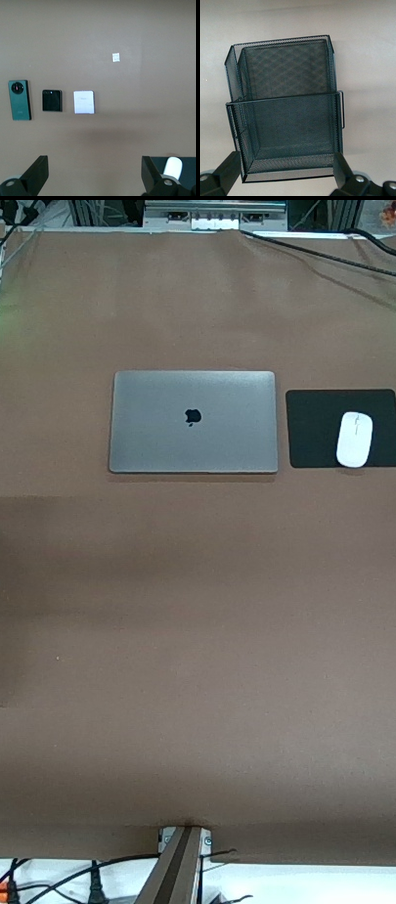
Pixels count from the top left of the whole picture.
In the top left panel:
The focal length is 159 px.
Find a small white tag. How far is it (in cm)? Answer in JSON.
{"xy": [116, 58], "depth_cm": 58.0}
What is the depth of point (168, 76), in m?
0.581
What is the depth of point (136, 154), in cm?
62.5
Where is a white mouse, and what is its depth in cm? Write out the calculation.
Position in the image: (172, 165)
Edge pixels: (170, 176), (177, 157)
Apparent span = √((177 − 170)² + (176 − 157)²) = 20 px
Actual span ≈ 7.7 cm
Distance = focal length × actual span ÷ apparent span = 159 × 7.7 ÷ 20 = 61.2 cm
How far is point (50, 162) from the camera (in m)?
0.646
